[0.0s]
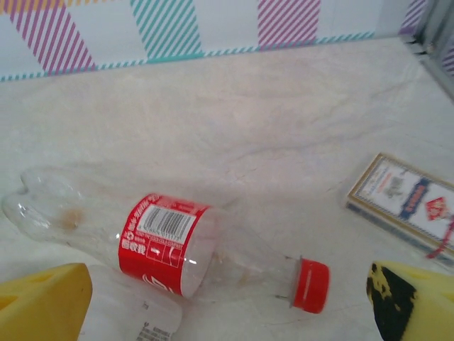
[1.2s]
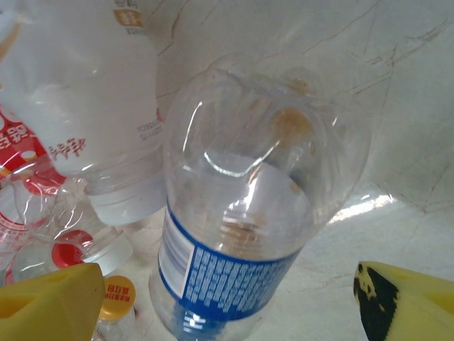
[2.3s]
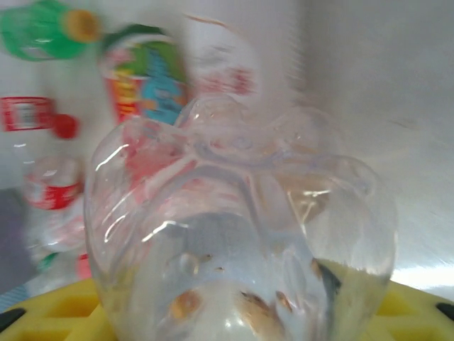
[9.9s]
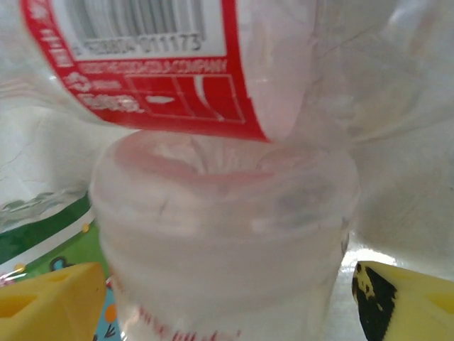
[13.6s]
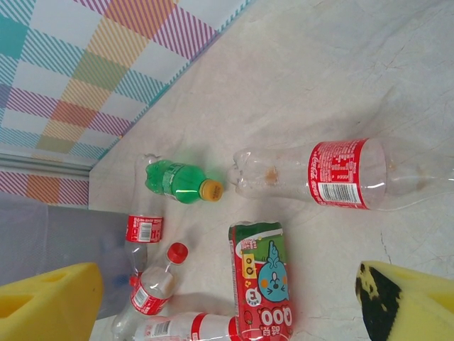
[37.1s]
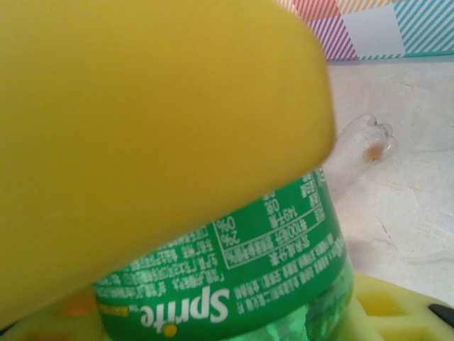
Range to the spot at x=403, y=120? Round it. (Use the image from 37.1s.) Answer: 37 cm
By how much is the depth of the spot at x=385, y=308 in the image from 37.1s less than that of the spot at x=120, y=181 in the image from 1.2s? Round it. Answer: 5 cm
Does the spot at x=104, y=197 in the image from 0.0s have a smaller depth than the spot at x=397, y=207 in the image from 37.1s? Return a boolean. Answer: true
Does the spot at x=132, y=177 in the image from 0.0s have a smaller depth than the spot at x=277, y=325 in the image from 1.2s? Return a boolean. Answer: false
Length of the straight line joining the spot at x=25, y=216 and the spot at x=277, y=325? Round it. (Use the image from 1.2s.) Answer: 23 cm
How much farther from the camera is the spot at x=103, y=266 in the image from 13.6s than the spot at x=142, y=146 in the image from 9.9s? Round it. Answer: 37 cm
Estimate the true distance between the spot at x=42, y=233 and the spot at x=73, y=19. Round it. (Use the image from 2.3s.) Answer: 26 cm
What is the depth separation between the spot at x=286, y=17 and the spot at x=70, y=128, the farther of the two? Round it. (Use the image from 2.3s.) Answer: 14 cm
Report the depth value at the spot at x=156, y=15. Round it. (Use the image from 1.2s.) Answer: 13 cm
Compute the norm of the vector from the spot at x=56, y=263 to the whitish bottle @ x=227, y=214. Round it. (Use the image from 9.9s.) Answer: 8 cm
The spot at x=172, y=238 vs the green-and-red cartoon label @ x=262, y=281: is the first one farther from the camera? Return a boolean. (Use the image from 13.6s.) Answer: true
